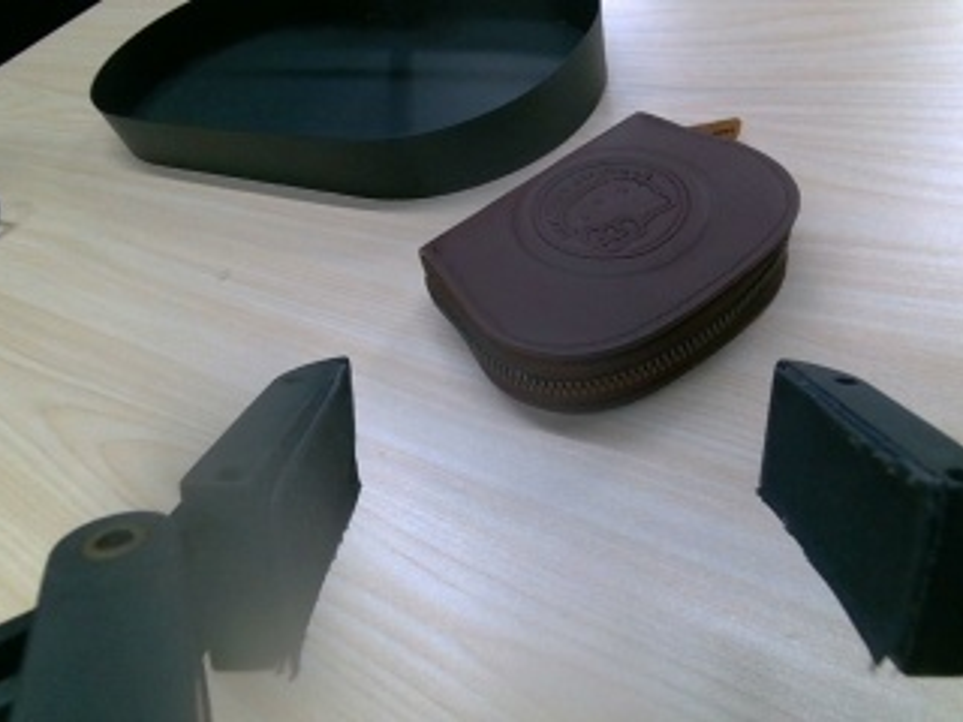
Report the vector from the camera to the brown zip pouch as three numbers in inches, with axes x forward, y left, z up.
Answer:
7.2, -1.2, 0.9
